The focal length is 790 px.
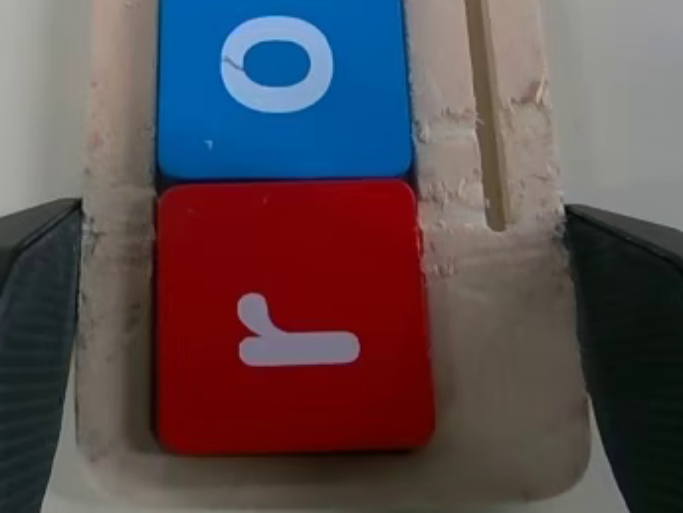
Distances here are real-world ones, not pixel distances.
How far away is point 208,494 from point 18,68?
7.1cm

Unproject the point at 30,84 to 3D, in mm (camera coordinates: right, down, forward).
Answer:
(-48, -27, 115)

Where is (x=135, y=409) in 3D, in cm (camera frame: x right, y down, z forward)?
(-2.5, 1.8, 9.4)

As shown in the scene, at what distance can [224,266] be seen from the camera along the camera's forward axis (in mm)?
92

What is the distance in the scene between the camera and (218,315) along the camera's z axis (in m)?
0.09

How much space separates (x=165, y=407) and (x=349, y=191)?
33 mm

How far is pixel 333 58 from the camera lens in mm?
98

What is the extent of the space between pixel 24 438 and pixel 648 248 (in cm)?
6.6

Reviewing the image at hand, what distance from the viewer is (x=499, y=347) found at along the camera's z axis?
98 mm

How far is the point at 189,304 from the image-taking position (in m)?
0.09

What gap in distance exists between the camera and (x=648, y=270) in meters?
0.08

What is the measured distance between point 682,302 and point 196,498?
5.7cm

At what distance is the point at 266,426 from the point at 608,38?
0.253 ft

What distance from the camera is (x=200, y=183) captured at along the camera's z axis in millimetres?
94

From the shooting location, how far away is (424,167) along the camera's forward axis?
0.10 meters

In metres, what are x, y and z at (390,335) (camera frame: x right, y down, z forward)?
(0.005, 0.009, 0.092)

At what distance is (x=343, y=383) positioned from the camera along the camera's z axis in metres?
0.09
